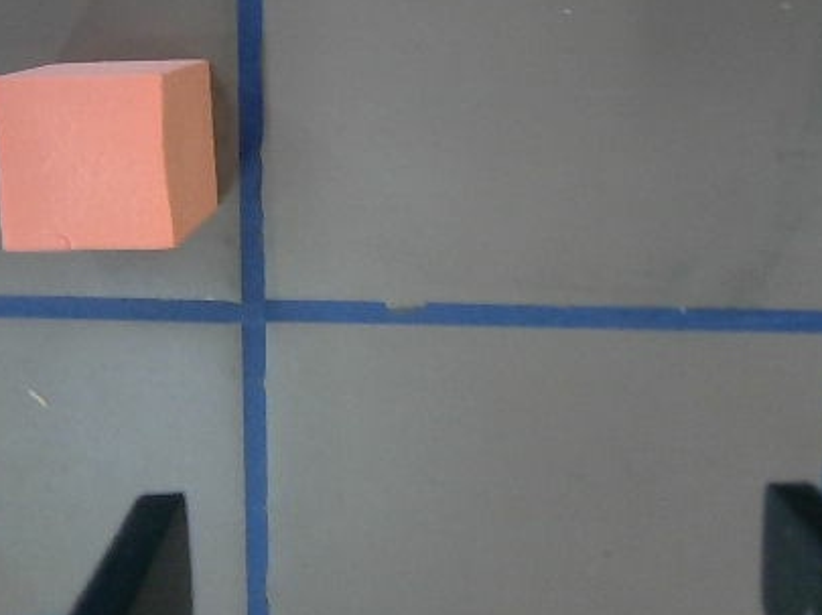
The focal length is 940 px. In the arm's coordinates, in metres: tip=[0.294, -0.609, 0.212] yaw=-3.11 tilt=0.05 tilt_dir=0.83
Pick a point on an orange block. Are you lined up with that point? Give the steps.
Orange block: pixel (104, 147)
Spot straight below the gripper: (454, 238)
Gap right in the picture ≈ -0.117 m
Gap up in the picture ≈ 0.047 m
Picture right, in the arm's axes = (cos(yaw), sin(yaw)) = (cos(-3.11), sin(-3.11)) = (-1.000, -0.032)
Picture up, in the arm's axes = (-sin(yaw), cos(yaw)) = (0.032, -1.000)
Move = gap right * picture right + gap up * picture up = -0.117 * (-1.000, -0.032) + 0.047 * (0.032, -1.000) = (0.119, -0.043) m
Target = tip + move = (0.294, -0.609) + (0.119, -0.043) = (0.413, -0.652) m
Length of the move = sqrt(0.119^2 + (-0.043)^2) = 0.127 m
Lined up (within 0.02 m)? 0.127 >= 0.02, so no
